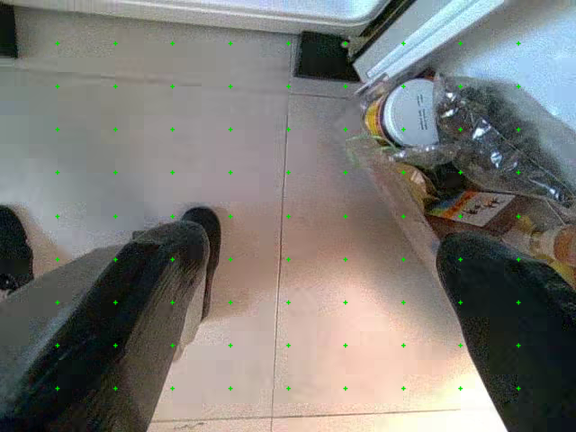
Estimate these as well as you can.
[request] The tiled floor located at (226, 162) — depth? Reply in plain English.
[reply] Estimated at 61.0 cm.
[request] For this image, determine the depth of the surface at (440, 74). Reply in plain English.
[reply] It's roughly 33.9 cm from the lens.
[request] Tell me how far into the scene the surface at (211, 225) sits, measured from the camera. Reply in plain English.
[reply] 60.4 cm.
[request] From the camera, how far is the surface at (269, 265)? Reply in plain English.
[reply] The camera is 64.7 cm from the surface at (269, 265).
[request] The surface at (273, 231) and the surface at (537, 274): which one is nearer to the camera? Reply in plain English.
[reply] Closer: the surface at (537, 274)
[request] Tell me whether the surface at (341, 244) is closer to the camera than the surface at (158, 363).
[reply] nope
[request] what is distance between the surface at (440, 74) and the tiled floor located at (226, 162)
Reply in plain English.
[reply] The distance is about 36.8 cm.
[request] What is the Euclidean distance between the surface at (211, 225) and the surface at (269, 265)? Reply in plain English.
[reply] roughly 12.7 cm
